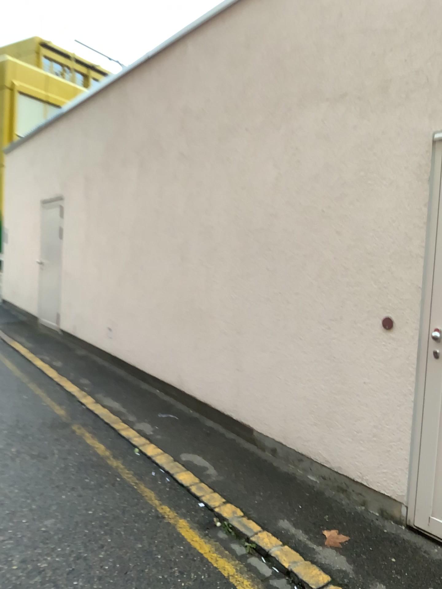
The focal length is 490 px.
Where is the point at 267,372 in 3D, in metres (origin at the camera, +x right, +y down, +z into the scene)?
(0.34, 0.62, 3.60)

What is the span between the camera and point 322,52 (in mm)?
3219

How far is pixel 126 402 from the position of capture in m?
4.60

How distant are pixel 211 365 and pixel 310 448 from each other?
3.96 ft

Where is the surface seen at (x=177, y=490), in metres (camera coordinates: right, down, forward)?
(-0.26, 1.24, 3.04)

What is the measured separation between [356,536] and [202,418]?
1867 mm

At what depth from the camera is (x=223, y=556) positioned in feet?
8.00

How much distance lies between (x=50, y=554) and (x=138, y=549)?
0.41m

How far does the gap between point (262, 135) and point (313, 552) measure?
2.73 meters

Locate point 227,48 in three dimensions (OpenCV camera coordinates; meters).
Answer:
(0.06, -1.97, 4.05)

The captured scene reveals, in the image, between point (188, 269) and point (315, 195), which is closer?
point (315, 195)

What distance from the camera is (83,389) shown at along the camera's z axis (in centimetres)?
494

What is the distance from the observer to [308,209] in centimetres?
328

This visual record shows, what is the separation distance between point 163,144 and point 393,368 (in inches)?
124

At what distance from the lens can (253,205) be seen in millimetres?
3748

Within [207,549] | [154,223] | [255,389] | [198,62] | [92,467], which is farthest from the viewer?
[154,223]

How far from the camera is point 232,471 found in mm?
3260

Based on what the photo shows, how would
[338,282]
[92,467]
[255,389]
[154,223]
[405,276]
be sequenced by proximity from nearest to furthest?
[405,276]
[338,282]
[92,467]
[255,389]
[154,223]

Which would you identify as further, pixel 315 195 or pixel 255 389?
pixel 255 389

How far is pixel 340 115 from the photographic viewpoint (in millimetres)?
3072

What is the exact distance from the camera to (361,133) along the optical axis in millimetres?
2939

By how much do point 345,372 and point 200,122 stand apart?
254 centimetres

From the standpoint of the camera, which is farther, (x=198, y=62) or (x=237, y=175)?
(x=198, y=62)
